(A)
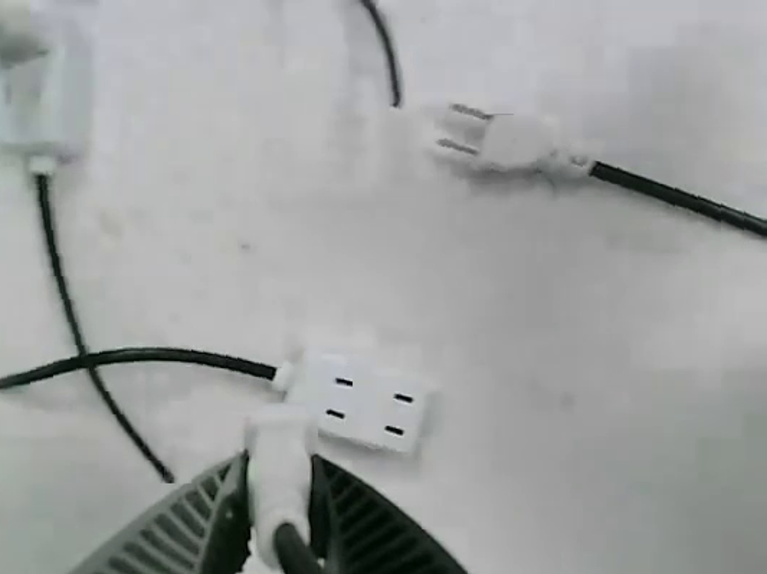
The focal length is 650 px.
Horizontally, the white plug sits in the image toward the right.
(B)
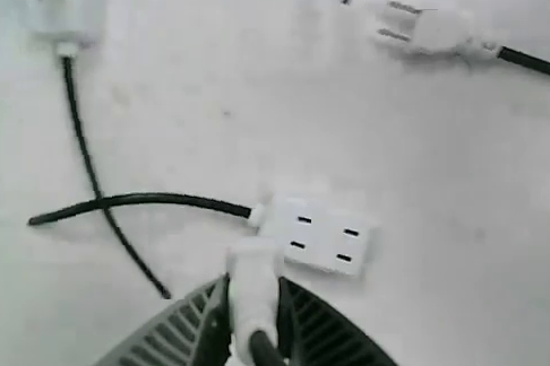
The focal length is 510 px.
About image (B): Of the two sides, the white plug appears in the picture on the right.
